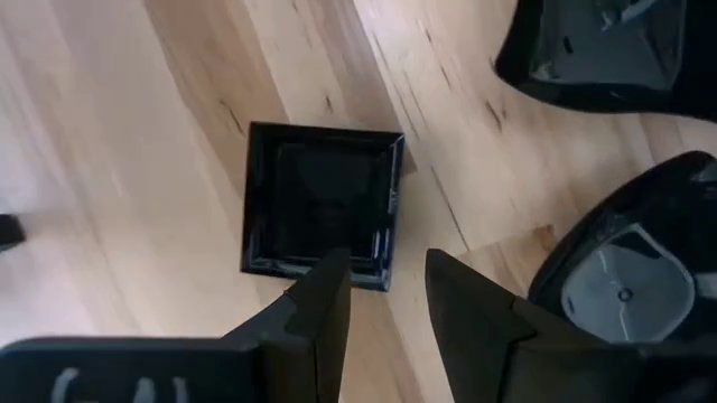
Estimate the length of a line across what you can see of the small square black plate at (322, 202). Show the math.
Physical span ≈ 6.1 cm
Edges: (245, 199), (396, 212)
Span in pixels = √((396 - 245)² + (212 - 199)²) = 152 px
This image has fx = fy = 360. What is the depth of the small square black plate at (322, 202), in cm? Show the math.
Distance = focal length · physical span / span in pixels = 360 · 6.1 / 152 = 14.4 cm
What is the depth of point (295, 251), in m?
0.155
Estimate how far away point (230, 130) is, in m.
0.164
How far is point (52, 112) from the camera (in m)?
0.174
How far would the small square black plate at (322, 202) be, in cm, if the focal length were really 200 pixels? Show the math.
Distance = focal length · physical span / span in pixels = 200 · 6.1 / 152 = 8.0 cm
